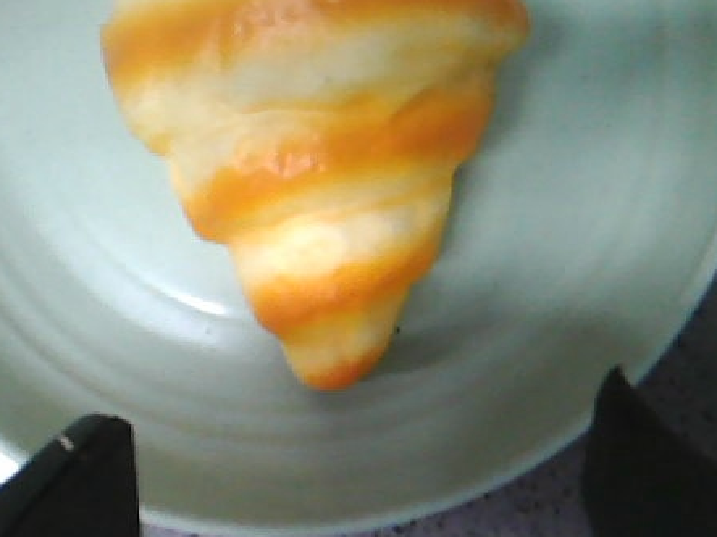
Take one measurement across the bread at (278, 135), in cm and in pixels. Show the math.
True span ≈ 6.5 cm
Edges: (136, 135), (482, 135)
Span in the image = 482 - 136 = 346 px
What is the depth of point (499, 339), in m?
0.168
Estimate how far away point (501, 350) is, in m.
0.166
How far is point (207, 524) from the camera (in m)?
0.149
